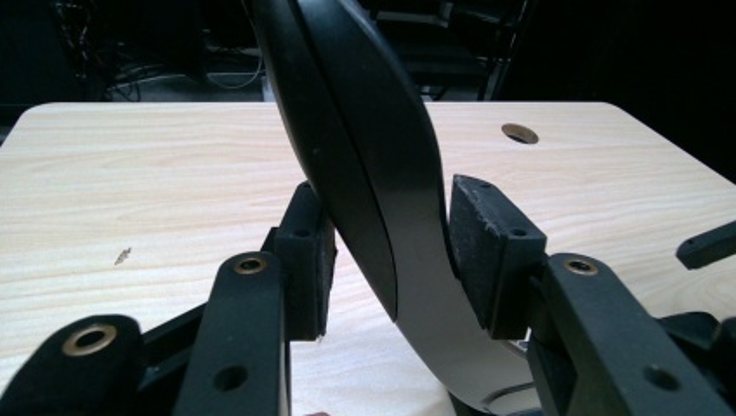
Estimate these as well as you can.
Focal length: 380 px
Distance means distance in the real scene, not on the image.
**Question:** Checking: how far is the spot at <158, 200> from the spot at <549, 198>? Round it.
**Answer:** 38 cm

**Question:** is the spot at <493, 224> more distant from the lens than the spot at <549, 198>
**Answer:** no

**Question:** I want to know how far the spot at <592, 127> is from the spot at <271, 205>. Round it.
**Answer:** 49 cm

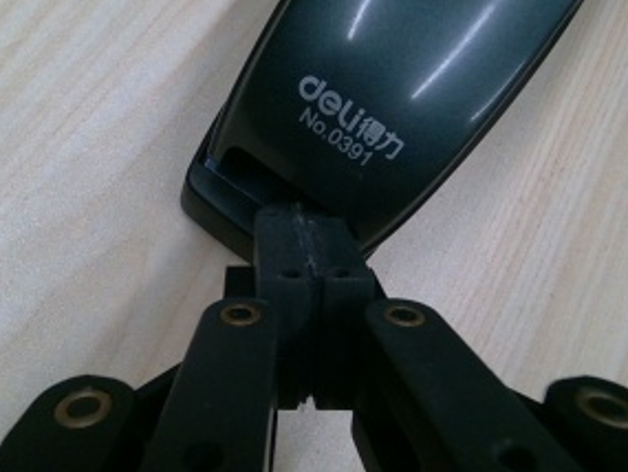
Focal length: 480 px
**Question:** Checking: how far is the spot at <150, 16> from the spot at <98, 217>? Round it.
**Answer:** 6 cm

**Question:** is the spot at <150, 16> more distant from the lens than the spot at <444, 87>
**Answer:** yes

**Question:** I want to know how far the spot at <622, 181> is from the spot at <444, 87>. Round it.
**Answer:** 11 cm

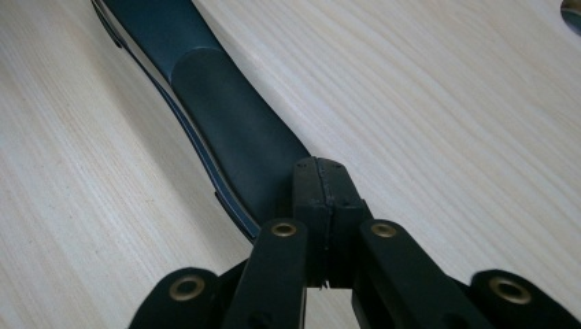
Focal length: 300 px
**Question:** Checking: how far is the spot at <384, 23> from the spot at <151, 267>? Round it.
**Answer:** 24 cm

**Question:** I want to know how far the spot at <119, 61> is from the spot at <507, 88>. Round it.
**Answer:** 28 cm

